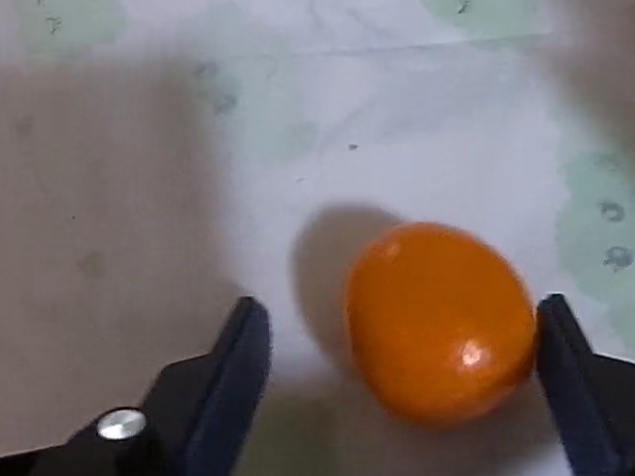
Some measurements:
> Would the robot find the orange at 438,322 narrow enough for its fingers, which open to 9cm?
yes
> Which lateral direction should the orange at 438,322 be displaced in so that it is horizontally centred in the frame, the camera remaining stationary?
left
